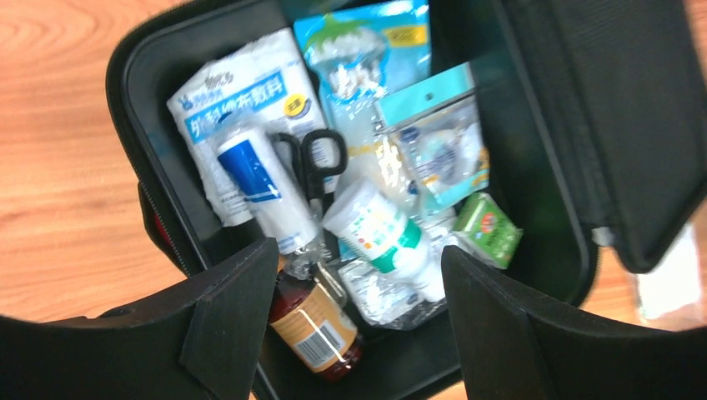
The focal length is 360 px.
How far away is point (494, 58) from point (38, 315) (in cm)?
36.3

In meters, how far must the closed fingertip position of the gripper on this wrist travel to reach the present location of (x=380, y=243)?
0.085

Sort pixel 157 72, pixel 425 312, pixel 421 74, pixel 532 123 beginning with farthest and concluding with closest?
pixel 425 312 → pixel 421 74 → pixel 532 123 → pixel 157 72

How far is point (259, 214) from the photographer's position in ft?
0.737

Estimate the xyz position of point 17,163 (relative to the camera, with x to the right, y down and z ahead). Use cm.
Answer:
(-23.7, -2.8, 24.6)

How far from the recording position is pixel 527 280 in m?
0.277

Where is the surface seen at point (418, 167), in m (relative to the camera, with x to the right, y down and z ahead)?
(0.041, -0.026, 0.254)

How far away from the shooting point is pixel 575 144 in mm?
218

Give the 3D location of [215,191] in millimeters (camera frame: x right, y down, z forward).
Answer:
(-94, -8, 235)

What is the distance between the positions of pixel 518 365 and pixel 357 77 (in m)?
0.212

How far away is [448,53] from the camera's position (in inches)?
10.66

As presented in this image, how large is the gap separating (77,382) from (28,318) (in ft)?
0.951

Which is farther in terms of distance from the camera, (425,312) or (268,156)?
(425,312)

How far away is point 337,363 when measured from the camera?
24.2 cm

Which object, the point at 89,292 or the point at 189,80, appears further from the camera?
the point at 89,292

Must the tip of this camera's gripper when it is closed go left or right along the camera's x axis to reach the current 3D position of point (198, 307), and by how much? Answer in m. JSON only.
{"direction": "left", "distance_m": 0.035}

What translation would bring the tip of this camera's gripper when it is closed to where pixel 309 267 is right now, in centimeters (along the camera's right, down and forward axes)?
(-3.4, 2.6, 9.8)

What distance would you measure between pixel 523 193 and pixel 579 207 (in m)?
0.043

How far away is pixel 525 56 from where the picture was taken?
0.707 feet

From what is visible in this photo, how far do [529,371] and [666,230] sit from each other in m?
0.277

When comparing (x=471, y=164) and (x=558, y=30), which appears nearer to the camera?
(x=558, y=30)

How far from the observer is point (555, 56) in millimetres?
221

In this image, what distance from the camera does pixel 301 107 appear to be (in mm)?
243

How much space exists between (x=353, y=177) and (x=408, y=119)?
56 mm

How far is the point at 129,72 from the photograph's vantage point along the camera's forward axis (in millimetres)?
179

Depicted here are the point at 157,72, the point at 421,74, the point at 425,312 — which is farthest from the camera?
the point at 425,312

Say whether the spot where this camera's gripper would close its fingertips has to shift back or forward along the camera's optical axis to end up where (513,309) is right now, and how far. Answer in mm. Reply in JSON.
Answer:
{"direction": "back", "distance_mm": 70}
